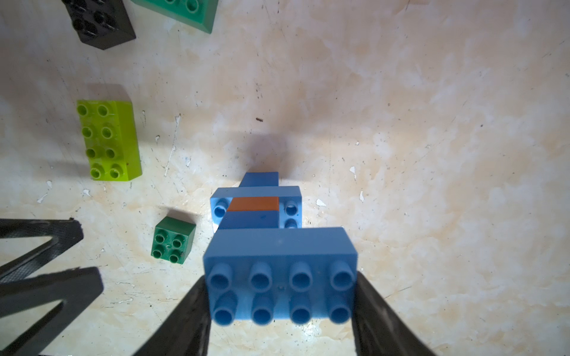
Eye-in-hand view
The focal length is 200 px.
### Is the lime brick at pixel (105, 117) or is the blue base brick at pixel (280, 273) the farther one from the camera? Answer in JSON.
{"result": "lime brick"}

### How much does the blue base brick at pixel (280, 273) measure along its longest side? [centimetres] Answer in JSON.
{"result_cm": 6.0}

